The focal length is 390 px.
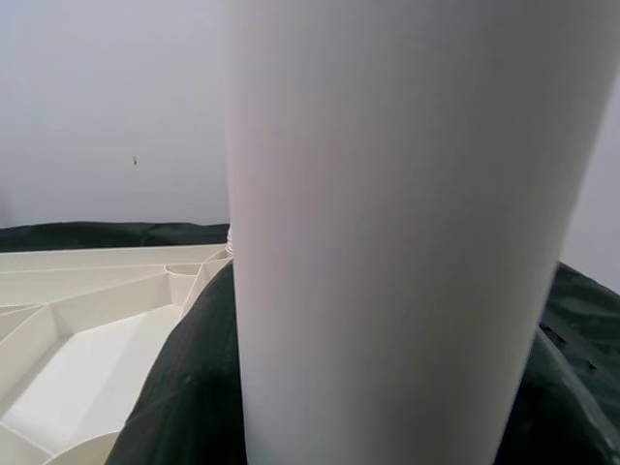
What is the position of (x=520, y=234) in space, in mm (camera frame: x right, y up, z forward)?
(28, -1, 51)

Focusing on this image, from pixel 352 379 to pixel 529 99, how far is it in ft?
0.139

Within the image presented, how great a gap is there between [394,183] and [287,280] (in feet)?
0.066

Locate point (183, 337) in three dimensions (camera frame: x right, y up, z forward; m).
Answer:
(-0.020, -0.018, 0.063)

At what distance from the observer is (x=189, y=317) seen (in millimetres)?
70

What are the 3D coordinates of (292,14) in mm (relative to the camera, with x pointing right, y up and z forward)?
(-2, 24, 44)

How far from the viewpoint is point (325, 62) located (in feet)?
0.147

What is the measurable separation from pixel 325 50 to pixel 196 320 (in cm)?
4.7

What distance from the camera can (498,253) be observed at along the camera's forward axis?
5.0cm

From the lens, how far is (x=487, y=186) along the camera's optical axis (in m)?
0.047

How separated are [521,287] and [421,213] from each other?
0.79 inches

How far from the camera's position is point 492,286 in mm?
52

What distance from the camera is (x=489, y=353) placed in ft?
0.185

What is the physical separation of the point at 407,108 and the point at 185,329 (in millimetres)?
49

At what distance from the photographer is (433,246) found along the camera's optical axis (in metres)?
0.048

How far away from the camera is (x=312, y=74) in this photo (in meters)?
0.046

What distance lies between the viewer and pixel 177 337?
65mm
